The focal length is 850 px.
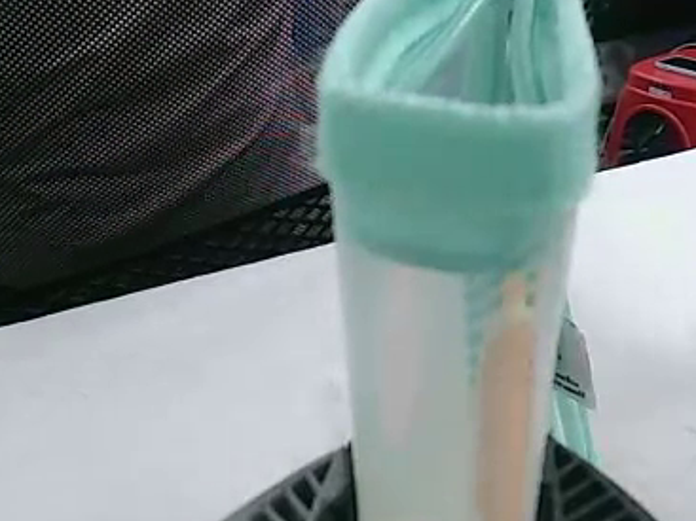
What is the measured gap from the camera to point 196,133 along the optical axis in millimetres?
767

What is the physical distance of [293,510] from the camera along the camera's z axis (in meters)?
0.12

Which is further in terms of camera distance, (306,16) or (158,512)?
(306,16)

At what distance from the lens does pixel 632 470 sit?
0.34m

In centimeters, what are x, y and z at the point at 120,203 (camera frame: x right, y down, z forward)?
(-19.8, -4.9, 77.2)

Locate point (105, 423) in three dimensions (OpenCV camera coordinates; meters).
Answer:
(-0.117, 0.079, 0.422)

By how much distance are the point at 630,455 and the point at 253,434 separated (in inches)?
6.70

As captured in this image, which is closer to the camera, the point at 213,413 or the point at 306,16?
the point at 213,413

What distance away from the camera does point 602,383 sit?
0.40 m

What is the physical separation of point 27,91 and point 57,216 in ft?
0.37

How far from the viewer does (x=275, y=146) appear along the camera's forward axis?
32.11 inches

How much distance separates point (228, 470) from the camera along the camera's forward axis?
378 millimetres

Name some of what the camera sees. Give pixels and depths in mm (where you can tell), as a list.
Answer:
- red stool [687,93]: 2138 mm
- black mesh chair [91,55]
- pouch [459,207]

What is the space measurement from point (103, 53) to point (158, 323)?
0.29 meters

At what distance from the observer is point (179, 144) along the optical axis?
76.6 centimetres

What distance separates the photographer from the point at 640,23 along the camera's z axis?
270.4 centimetres

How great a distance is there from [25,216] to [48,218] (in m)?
0.02

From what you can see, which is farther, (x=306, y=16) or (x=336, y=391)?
(x=306, y=16)
